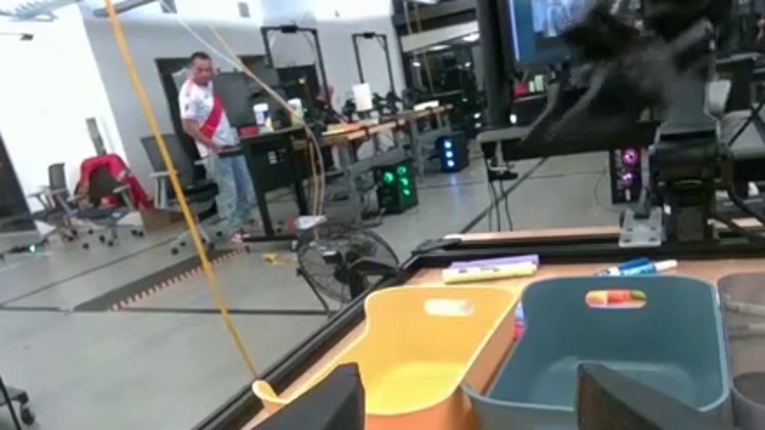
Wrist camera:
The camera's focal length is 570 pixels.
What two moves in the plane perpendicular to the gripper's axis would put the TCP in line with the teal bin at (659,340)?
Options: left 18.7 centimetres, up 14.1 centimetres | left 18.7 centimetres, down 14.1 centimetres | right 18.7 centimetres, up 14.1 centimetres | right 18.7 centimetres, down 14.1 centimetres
right 18.7 centimetres, down 14.1 centimetres

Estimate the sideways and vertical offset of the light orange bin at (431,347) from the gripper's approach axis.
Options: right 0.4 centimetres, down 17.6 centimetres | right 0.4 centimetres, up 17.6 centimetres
right 0.4 centimetres, down 17.6 centimetres

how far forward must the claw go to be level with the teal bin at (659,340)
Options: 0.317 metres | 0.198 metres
0.317 metres

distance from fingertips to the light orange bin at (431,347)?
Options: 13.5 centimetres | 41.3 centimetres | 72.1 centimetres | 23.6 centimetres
41.3 centimetres

